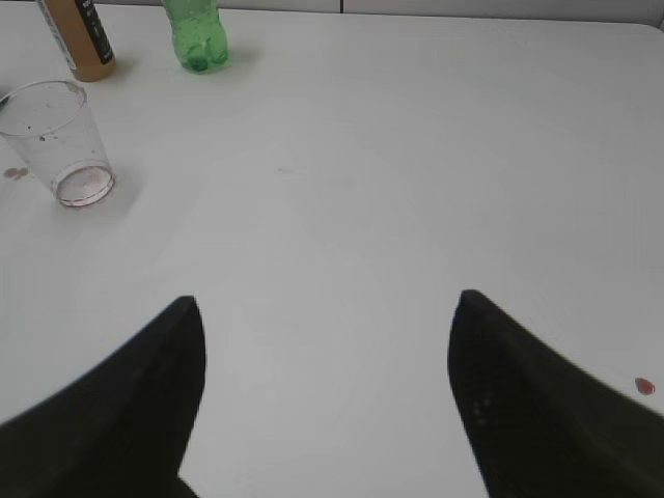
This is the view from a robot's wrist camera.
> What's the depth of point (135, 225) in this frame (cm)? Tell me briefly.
Point (135, 225) has a depth from the camera of 44 cm.
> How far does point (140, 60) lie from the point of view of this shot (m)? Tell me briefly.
From where the picture was taken, point (140, 60) is about 0.60 m away.
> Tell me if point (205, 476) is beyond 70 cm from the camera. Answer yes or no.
no
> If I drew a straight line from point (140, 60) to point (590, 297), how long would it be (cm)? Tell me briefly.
In the real scene, point (140, 60) and point (590, 297) are separated by 54 cm, point to point.
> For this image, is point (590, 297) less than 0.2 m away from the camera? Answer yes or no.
no
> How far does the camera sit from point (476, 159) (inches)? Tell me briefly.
Point (476, 159) appears at a camera distance of 19 in.
